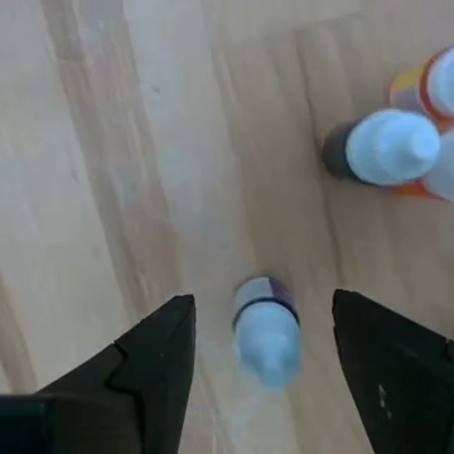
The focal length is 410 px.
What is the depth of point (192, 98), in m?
0.125
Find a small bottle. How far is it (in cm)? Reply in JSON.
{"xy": [381, 149], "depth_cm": 8.8}
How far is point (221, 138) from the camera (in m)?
0.126
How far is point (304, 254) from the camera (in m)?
0.132
